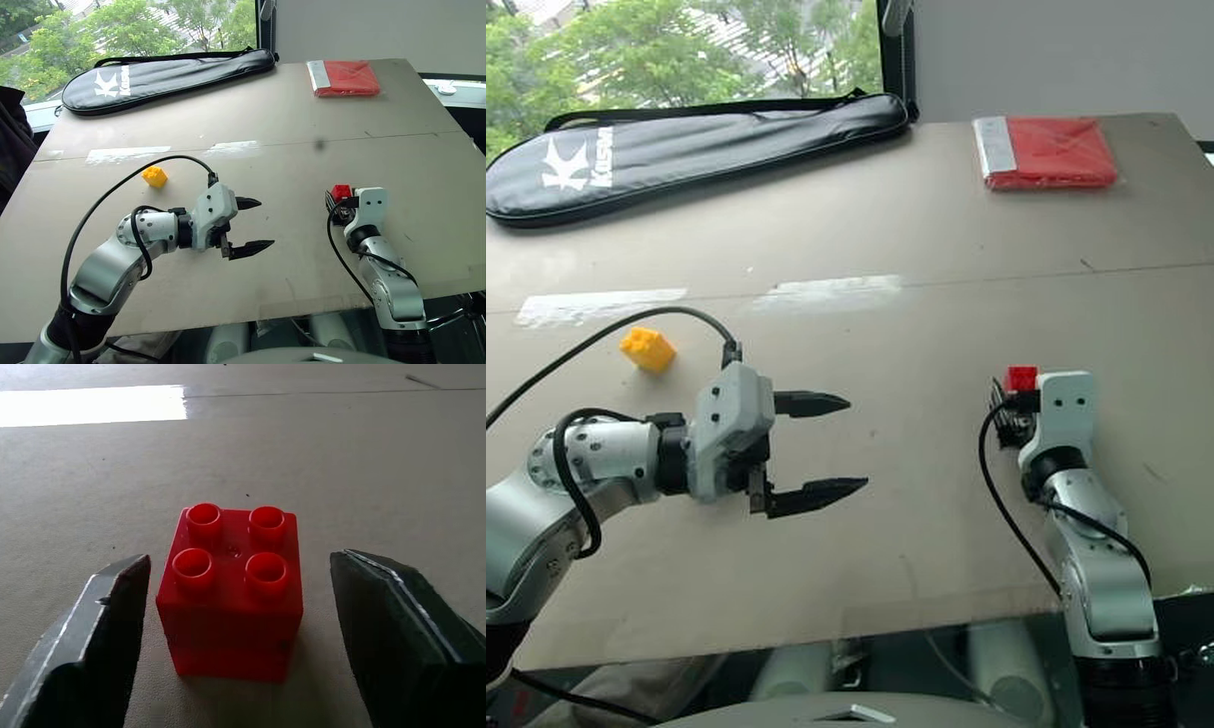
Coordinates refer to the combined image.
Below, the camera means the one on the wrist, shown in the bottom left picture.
Need to know how long the red cube located at (232, 590) is before moving on. (in centimetres) Return JSON.
=> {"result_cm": 4.9}
Can I get the width of the red cube located at (232, 590) in centimetres? Return JSON.
=> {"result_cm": 3.4}
How far does the red cube located at (232, 590) lie from the point of view of this shot in centimetres? Return JSON.
=> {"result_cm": 7.9}
